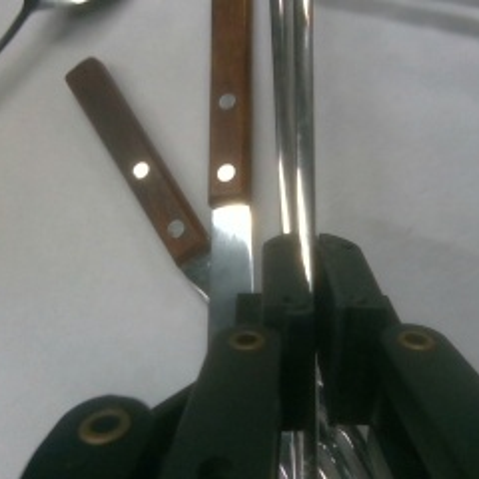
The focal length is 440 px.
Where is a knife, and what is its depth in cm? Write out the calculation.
Location: (150, 180)
Edge pixels: (130, 188), (164, 168)
Span in the image = sqrt((164 - 130)^2 + (188 - 168)^2) = 39 px
Real span: about 1.4 cm
Distance = focal length * real span / span in the image = 440 * 1.4 / 39 = 15.8 cm
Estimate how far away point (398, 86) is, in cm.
14.9
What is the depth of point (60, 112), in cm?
17.8
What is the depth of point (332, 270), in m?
0.081
